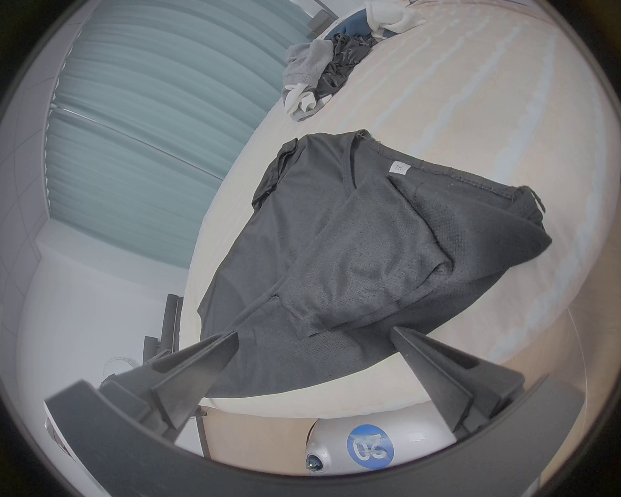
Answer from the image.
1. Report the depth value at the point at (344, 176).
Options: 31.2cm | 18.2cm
18.2cm
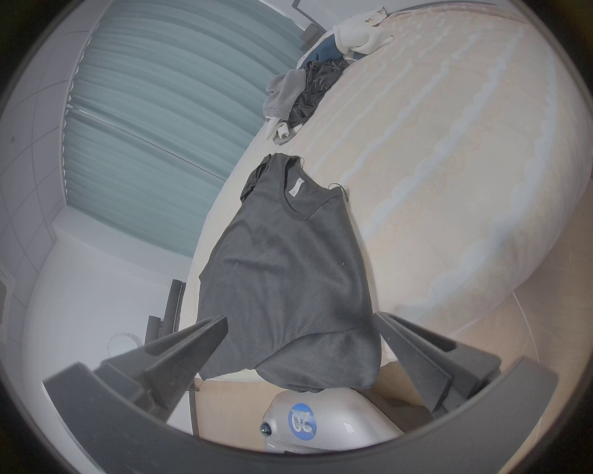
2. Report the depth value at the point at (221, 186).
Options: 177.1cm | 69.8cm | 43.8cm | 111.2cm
177.1cm
